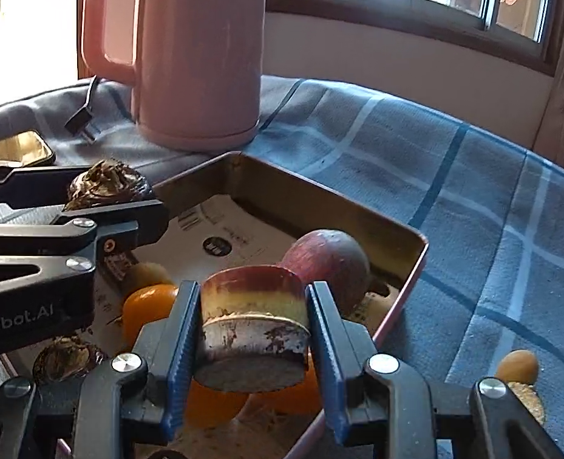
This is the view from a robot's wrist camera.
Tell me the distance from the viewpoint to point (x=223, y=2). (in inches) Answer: 11.5 inches
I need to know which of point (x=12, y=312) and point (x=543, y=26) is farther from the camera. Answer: point (x=543, y=26)
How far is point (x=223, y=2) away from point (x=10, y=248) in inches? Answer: 11.8 inches
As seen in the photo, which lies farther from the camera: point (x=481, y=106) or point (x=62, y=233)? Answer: point (x=481, y=106)
